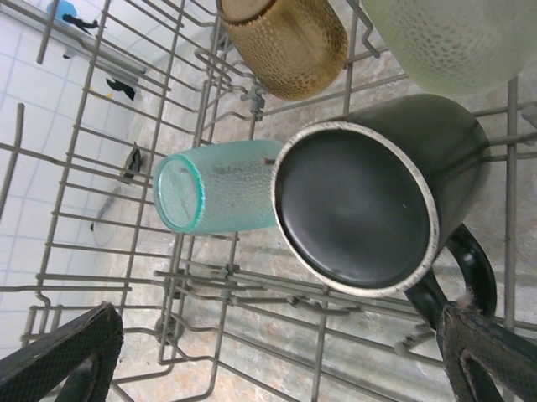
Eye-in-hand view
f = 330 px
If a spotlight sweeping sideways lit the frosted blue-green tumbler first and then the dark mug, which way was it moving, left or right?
right

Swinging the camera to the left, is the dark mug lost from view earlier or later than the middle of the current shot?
earlier

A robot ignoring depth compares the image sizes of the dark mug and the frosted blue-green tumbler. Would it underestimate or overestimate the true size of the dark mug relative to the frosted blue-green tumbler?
overestimate

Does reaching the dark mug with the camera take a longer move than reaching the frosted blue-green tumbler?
no

